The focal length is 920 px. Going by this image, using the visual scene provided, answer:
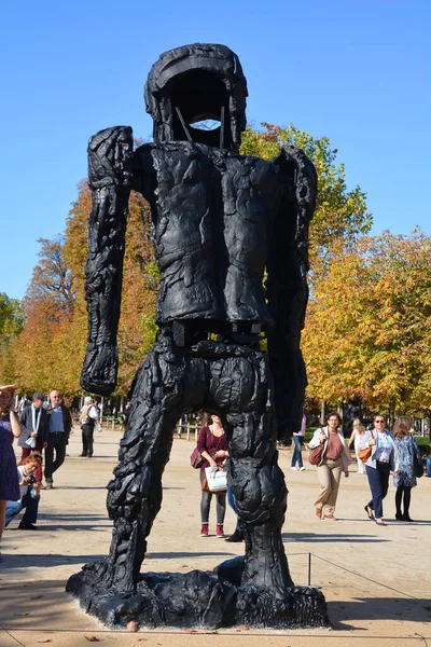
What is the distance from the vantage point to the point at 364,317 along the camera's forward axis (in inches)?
1136

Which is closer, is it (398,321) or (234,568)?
(234,568)

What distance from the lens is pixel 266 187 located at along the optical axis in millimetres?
5977

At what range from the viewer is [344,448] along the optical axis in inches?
548

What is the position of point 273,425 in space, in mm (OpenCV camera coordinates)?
(358, 633, 5715)

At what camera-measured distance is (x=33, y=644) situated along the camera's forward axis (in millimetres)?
4867

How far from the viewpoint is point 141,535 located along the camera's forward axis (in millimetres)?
5457

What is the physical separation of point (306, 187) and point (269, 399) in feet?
4.82

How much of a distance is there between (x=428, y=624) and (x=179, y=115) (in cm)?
368

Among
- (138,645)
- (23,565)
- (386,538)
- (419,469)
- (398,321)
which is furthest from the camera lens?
(398,321)

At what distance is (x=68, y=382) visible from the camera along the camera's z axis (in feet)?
186

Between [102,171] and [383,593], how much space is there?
3.98 metres

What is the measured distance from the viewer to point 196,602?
5309 mm

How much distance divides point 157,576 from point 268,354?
1.68 meters

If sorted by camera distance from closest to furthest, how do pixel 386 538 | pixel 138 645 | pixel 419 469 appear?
pixel 138 645 → pixel 386 538 → pixel 419 469

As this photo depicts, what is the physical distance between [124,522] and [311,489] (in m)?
13.9

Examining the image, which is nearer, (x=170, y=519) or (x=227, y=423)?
(x=227, y=423)

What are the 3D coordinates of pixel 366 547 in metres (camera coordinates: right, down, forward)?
(1.77, 2.62, 10.77)

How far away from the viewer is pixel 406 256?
96.2 ft

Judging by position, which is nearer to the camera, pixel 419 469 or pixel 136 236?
pixel 419 469

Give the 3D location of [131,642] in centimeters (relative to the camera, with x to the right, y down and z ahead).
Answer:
(-45, 171, 493)

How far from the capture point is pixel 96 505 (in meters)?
14.1

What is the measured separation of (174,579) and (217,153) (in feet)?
8.79
